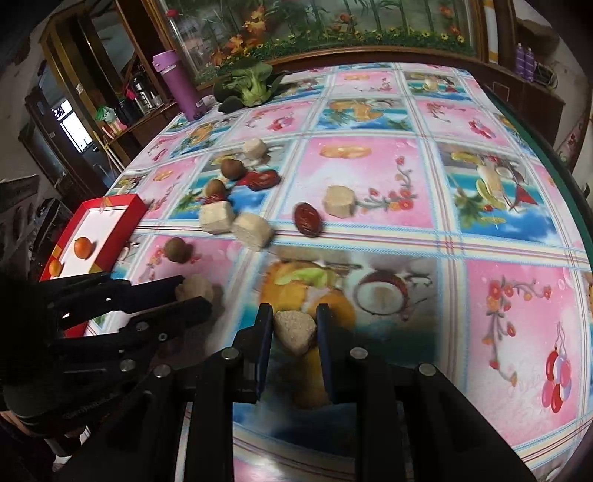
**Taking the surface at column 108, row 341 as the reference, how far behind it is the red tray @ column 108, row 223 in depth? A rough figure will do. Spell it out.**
Two hundred three millimetres.

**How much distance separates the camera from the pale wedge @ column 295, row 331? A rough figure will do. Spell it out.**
One hundred eight millimetres.

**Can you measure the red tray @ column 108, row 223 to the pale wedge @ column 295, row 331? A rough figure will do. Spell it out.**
Three hundred fifty-five millimetres.

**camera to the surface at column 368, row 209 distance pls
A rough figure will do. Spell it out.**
One hundred sixty-two millimetres.

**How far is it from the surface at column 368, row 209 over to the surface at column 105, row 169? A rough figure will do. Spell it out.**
Four thousand one hundred ninety-seven millimetres.

